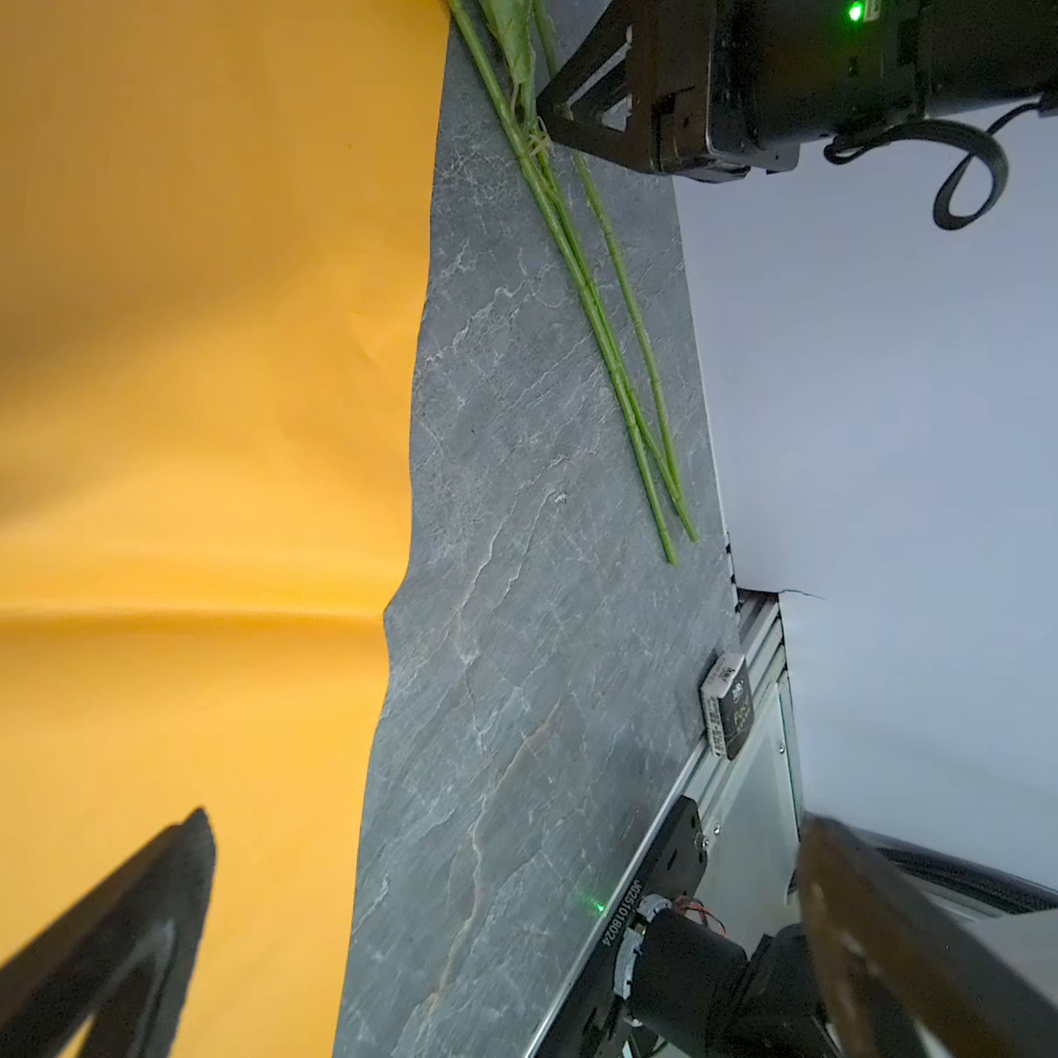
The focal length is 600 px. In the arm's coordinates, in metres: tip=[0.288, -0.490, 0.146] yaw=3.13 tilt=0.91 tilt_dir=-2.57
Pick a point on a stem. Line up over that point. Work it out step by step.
Stem: pixel (581, 280)
Going straight down, the gripper lands at: (176, 700)
Error right in the picture ≈ 0.195 m
Error up in the picture ≈ 0.164 m
Picture right, in the arm's axes = (cos(yaw), sin(yaw)) = (cos(3.13), sin(3.13)) = (-1.000, 0.012)
Picture up, in the arm's axes = (-sin(yaw), cos(yaw)) = (-0.012, -1.000)
Move = error right × picture right + error up × picture up = 0.195 × (-1.000, 0.012) + 0.164 × (-0.012, -1.000) = (-0.197, -0.162) m
Target = tip + move = (0.288, -0.490) + (-0.197, -0.162) = (0.091, -0.652) m
Distance to move = √((-0.197)² + (-0.162)²) = 0.255 m
Lined up before the move (within 0.02 m)? 0.255 ≥ 0.02, so no
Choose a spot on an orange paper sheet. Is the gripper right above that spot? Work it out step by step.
Orange paper sheet: pixel (29, 251)
Going straight down, the gripper lands at: (176, 700)
Error right in the picture ≈ -0.035 m
Error up in the picture ≈ 0.113 m
Picture right, in the arm's axes = (cos(yaw), sin(yaw)) = (cos(3.13), sin(3.13)) = (-1.000, 0.012)
Picture up, in the arm's axes = (-sin(yaw), cos(yaw)) = (-0.012, -1.000)
Move = error right × picture right + error up × picture up = -0.035 × (-1.000, 0.012) + 0.113 × (-0.012, -1.000) = (0.034, -0.113) m
Target = tip + move = (0.288, -0.490) + (0.034, -0.113) = (0.322, -0.603) m
Distance to move = √(0.034² + (-0.113)²) = 0.118 m
Lined up (within 0.02 m)? 0.118 ≥ 0.02, so no
